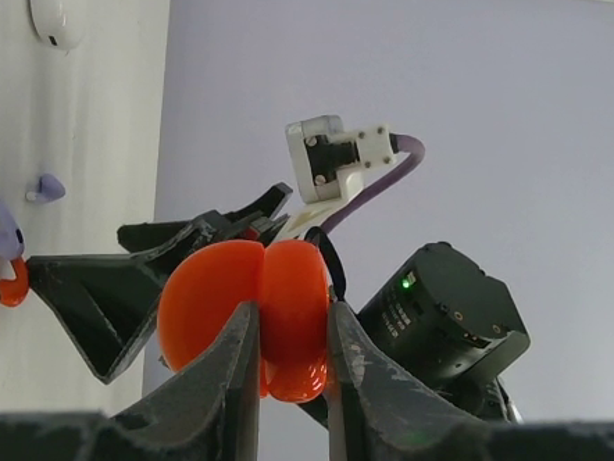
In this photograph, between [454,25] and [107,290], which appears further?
[454,25]

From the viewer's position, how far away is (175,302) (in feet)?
0.515

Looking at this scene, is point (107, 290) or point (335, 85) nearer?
point (107, 290)

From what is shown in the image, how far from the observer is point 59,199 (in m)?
0.355

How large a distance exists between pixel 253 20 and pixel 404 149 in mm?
627

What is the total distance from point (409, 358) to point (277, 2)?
2.276 ft

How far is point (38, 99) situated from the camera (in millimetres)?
306

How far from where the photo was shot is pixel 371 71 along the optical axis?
82.7 centimetres

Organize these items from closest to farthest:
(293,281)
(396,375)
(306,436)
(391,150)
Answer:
(396,375) → (293,281) → (391,150) → (306,436)

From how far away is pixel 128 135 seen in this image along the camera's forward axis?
1.779 feet

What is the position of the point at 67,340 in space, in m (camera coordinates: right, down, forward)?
(-0.177, 0.081, 0.394)

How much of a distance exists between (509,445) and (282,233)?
249mm

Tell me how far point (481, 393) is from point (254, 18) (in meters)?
0.684

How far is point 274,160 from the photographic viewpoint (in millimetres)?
815

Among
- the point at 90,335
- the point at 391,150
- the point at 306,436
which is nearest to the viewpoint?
the point at 391,150

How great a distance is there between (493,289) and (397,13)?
67.3 cm

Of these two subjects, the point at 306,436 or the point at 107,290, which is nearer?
the point at 107,290

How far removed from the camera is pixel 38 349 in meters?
0.333

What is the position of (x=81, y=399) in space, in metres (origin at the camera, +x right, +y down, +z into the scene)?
(-0.186, 0.139, 0.439)

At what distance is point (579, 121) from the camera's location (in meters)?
0.869

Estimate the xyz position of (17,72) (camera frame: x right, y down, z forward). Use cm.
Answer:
(-14.9, -8.1, 27.6)

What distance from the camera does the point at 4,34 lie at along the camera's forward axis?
25.9cm

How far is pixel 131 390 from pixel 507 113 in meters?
0.683
